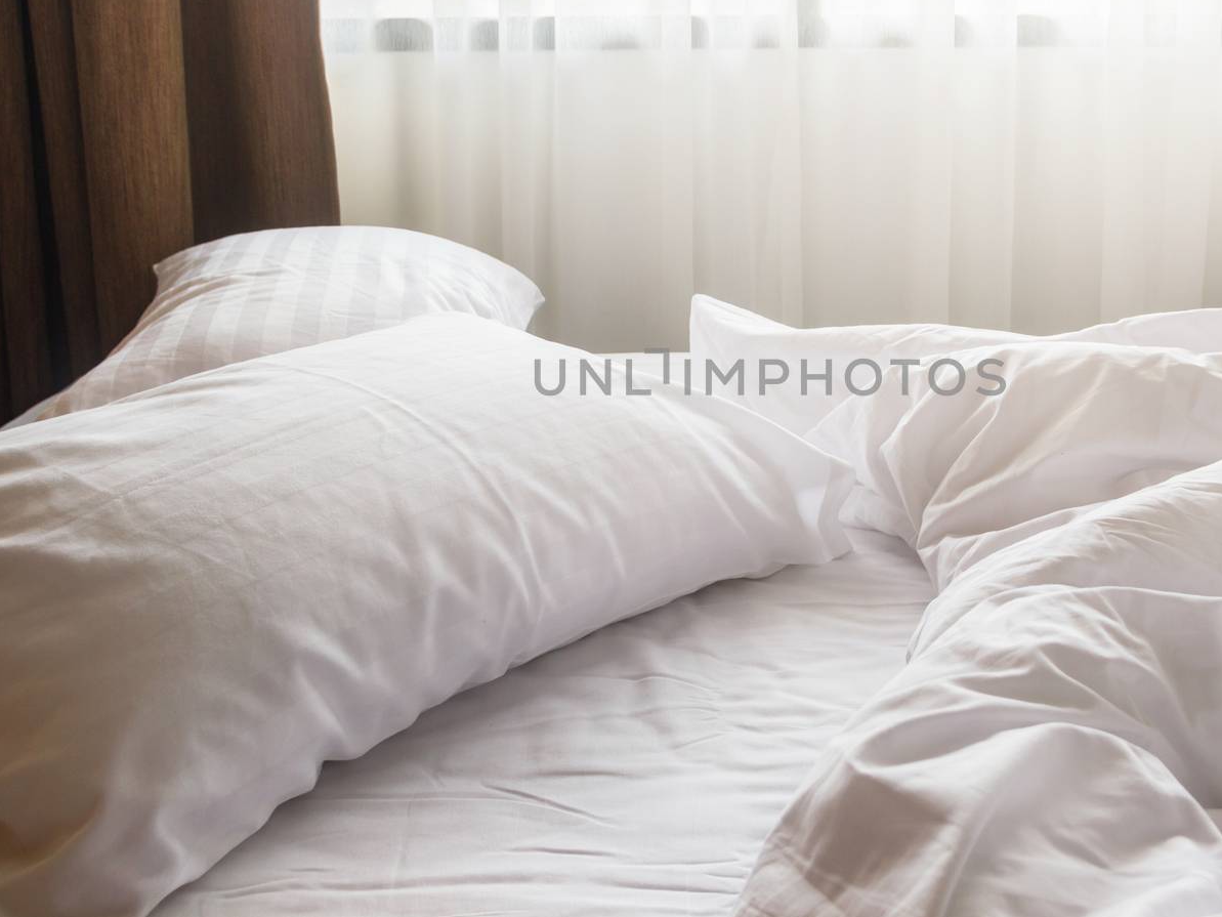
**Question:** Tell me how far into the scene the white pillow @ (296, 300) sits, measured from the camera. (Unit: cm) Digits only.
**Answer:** 163

